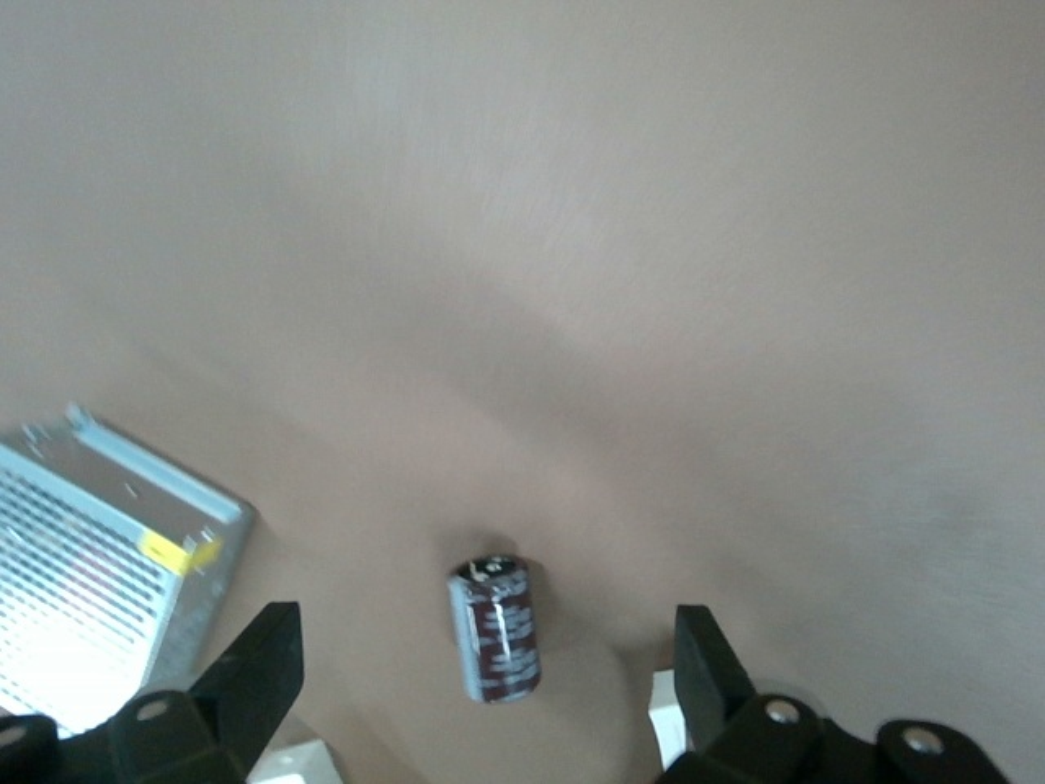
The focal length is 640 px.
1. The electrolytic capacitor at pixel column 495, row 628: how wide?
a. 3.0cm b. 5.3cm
a
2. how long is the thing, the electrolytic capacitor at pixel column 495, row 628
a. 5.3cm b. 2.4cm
a
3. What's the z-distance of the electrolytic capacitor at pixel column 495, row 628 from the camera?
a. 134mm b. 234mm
b
